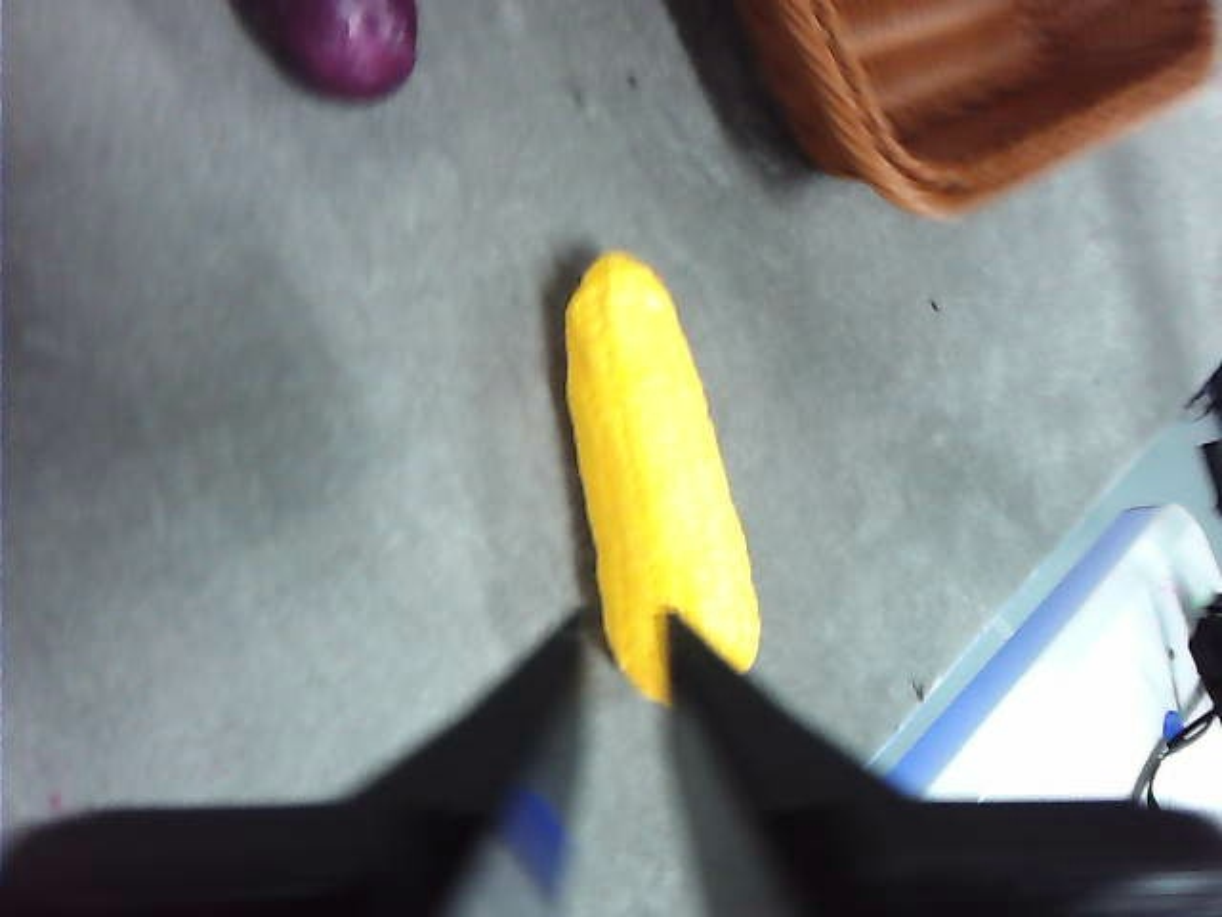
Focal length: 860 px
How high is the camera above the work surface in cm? 22.5
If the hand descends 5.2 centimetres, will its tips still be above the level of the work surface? yes
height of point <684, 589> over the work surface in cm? 3.5
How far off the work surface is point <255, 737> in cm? 0.0
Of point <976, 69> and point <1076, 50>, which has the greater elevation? point <1076, 50>
